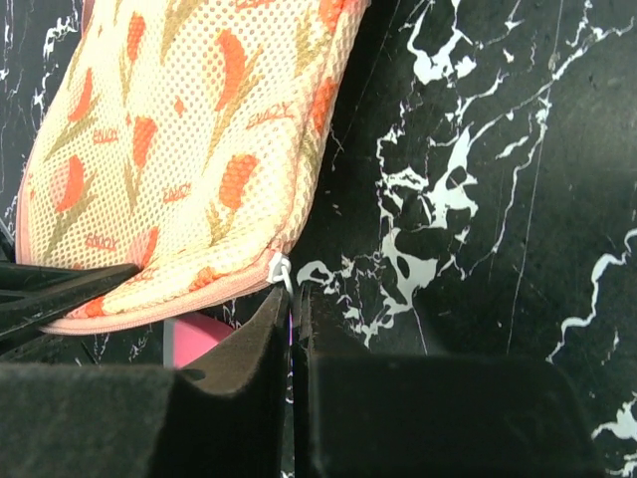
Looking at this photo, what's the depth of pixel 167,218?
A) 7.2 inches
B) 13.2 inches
A

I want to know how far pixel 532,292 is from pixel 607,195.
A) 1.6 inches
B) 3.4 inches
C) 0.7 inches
A

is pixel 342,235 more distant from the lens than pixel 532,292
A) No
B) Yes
B

